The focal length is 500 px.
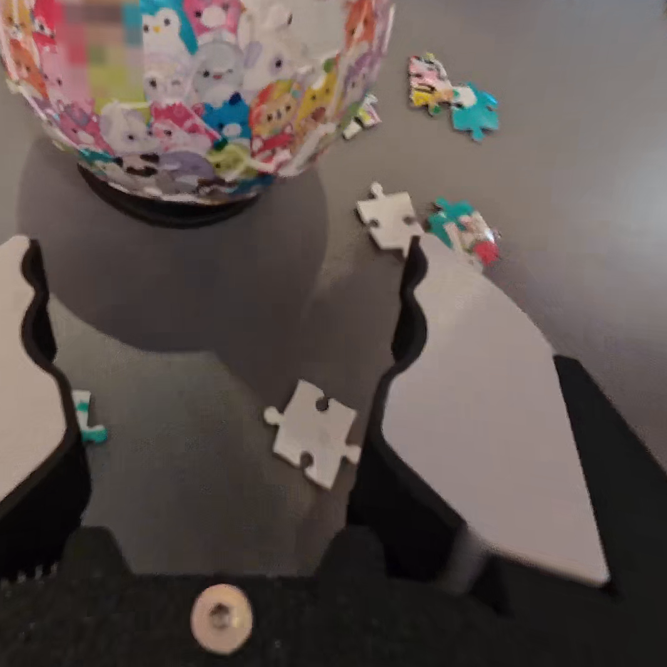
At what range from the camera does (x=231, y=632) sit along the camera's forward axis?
0.055 meters

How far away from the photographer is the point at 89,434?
0.161 meters

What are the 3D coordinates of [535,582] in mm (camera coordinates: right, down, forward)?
(20, 26, 66)

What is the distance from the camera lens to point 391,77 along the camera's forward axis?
27.3 cm

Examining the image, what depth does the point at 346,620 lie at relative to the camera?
0.054 metres

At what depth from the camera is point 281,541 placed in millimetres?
180

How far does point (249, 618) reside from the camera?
5.3 centimetres

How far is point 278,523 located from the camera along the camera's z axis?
7.13 inches

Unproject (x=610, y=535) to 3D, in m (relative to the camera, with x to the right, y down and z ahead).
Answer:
(0.031, 0.023, 0.072)

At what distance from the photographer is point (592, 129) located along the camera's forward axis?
31.3 cm

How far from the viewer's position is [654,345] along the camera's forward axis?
27.1cm
